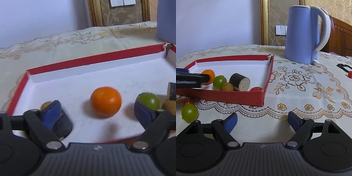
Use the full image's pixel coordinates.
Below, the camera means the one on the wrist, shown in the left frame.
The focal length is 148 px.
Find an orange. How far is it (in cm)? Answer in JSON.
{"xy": [106, 101], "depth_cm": 18.7}
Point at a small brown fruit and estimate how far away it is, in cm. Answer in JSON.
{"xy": [171, 107], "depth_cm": 16.5}
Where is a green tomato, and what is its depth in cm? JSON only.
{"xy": [148, 100], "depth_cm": 17.7}
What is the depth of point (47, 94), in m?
0.258
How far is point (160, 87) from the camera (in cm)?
23.4
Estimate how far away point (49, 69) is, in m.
0.292
